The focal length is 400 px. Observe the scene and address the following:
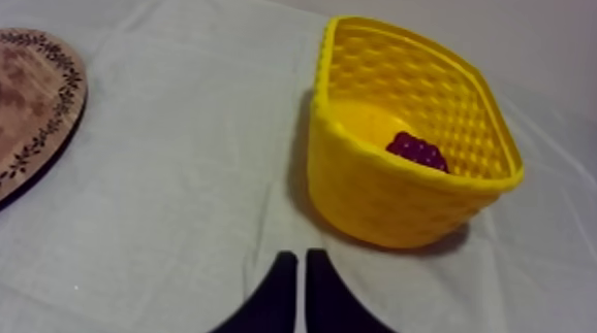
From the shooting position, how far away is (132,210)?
11.45 inches

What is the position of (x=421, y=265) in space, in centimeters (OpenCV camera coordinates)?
(10.6, 8.5, 32.7)

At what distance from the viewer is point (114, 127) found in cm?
34.2

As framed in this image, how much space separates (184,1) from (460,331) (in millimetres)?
533

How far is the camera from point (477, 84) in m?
0.390

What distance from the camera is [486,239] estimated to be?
366 mm

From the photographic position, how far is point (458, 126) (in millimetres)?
398

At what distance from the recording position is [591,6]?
0.525 m

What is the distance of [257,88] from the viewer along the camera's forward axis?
431 millimetres

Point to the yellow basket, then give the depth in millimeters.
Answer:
[414,198], 264 millimeters

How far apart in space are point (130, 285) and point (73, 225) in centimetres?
6.8

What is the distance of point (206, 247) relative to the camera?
0.288 m

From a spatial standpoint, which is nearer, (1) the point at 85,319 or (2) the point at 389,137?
(1) the point at 85,319

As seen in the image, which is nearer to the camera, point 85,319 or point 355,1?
point 85,319

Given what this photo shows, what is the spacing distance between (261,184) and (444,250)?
17.5cm

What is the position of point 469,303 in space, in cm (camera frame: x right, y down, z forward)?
(14.7, 11.9, 31.0)

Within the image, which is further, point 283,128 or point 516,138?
point 516,138

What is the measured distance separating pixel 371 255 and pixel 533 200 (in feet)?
0.836
